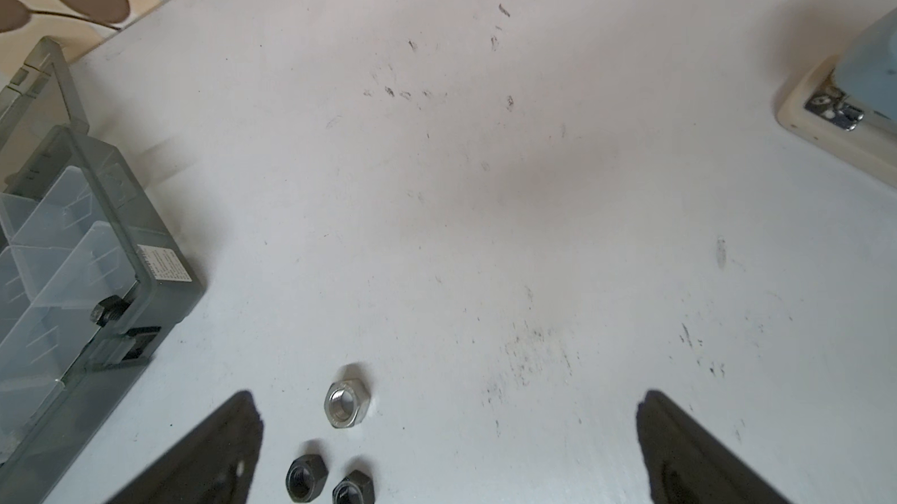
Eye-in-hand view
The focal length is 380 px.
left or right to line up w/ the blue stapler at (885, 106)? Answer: right
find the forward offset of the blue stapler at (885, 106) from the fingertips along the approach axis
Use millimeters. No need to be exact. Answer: 92 mm
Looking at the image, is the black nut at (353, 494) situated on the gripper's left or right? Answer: left
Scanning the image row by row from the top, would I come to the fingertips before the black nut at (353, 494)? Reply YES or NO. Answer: YES
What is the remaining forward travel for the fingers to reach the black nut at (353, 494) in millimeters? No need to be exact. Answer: 66 mm
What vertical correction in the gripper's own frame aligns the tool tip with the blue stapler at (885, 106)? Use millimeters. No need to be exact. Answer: up: 50 mm
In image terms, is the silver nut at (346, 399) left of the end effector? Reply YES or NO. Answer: YES
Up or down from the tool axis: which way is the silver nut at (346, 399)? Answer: down
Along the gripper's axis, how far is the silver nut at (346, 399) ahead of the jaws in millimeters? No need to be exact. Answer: 100 mm
